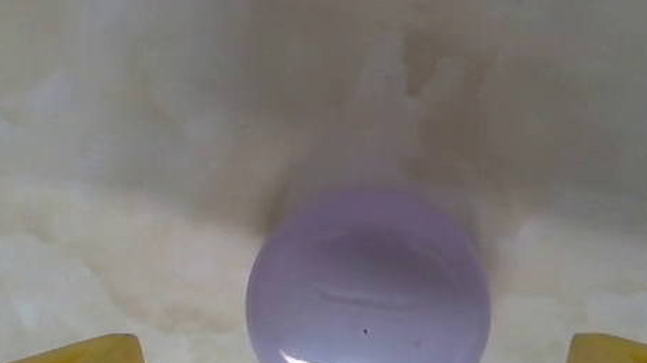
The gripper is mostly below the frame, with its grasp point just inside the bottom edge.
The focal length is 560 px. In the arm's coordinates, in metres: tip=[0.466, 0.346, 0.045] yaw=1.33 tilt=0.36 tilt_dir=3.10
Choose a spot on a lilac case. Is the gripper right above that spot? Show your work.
Lilac case: pixel (369, 304)
Where the gripper would land: (359, 333)
Error right in the image ≈ 0.002 m
Error up in the image ≈ 0.006 m
Image right, in the arm's axes = (cos(yaw), sin(yaw)) = (cos(1.33), sin(1.33)) = (0.238, 0.971)
Image up, in the arm's axes = (-sin(yaw), cos(yaw)) = (-0.971, 0.238)
Move = error right × image right + error up × image up = 0.002 × (0.238, 0.971) + 0.006 × (-0.971, 0.238) = (-0.005, 0.003) m
Target = tip + move = (0.466, 0.346) + (-0.005, 0.003) = (0.461, 0.349) m
Length of the move = √((-0.005)² + 0.003²) = 0.006 m
Lined up (within 0.02 m)? 0.006 < 0.02, so yes
